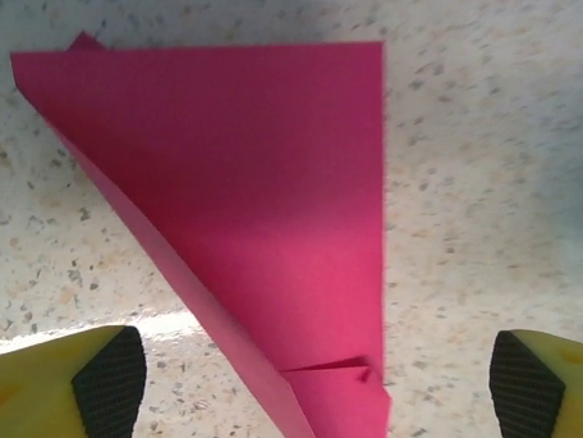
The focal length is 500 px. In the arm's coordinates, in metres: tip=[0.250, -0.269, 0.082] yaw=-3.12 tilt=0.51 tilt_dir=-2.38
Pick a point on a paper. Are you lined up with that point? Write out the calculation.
Paper: pixel (238, 156)
Going straight down, the gripper lands at: (246, 265)
Offset right in the picture ≈ -0.001 m
Offset up in the picture ≈ 0.031 m
Picture right, in the arm's axes = (cos(yaw), sin(yaw)) = (cos(-3.12), sin(-3.12)) = (-1.000, -0.022)
Picture up, in the arm's axes = (-sin(yaw), cos(yaw)) = (0.022, -1.000)
Move = offset right * picture right + offset up * picture up = -0.001 * (-1.000, -0.022) + 0.031 * (0.022, -1.000) = (0.002, -0.031) m
Target = tip + move = (0.250, -0.269) + (0.002, -0.031) = (0.252, -0.300) m
Distance to move = sqrt(0.002^2 + (-0.031)^2) = 0.031 m
Lined up (within 0.02 m)? 0.031 >= 0.02, so no
